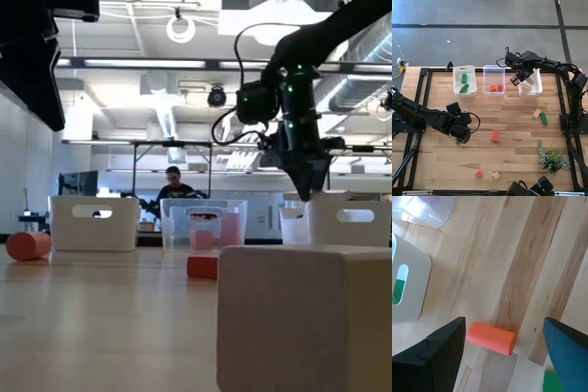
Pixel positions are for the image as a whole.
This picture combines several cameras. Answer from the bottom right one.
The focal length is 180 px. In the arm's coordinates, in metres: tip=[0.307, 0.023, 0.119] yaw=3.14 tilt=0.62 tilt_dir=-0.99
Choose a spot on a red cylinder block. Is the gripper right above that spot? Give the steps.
Red cylinder block: at (490, 338)
Where the gripper would land: (537, 324)
Gap right in the image ≈ -0.056 m
Gap up in the image ≈ -0.017 m
Image right, in the arm's axes = (cos(yaw), sin(yaw)) = (cos(3.14), sin(3.14)) = (-1.000, 0.002)
Image up, in the arm's axes = (-sin(yaw), cos(yaw)) = (-0.002, -1.000)
Move = gap right * image right + gap up * image up = -0.056 * (-1.000, 0.002) + (-0.017) * (-0.002, -1.000) = (0.056, 0.017) m
Goal = tip + move = (0.307, 0.023) + (0.056, 0.017) = (0.363, 0.040) m
Distance to move = sqrt(0.056^2 + 0.017^2) = 0.059 m
Lined up (within 0.02 m)? 0.059 >= 0.02, so no
